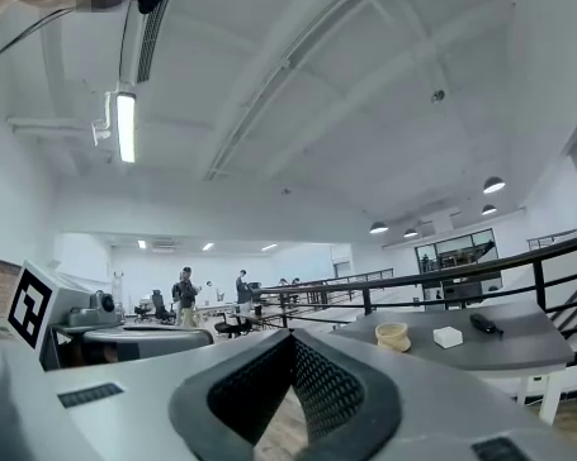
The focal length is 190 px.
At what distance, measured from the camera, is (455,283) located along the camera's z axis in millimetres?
6587

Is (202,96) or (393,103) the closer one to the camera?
(202,96)

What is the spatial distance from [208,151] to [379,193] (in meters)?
5.170

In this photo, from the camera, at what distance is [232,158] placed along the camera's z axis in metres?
3.755

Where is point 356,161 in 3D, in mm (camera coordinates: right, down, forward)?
(1610, -1648, 4258)

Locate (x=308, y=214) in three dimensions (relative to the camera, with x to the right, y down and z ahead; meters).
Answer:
(0.566, -0.447, 5.316)

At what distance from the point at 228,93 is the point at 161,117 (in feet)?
3.540

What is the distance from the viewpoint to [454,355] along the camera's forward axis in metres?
0.486

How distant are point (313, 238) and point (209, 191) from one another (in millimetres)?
2954

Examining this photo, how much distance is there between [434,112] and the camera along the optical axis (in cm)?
269.2

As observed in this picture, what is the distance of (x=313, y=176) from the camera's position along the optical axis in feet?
15.818

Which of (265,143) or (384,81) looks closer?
(384,81)

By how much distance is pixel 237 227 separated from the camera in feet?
13.822

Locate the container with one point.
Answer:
(393, 334)

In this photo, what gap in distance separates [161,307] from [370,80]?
272.60 inches

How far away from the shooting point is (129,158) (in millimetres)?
2123

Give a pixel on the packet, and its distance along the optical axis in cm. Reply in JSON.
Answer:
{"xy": [447, 334], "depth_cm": 58.2}

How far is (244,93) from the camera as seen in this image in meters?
2.109

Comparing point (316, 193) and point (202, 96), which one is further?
point (316, 193)
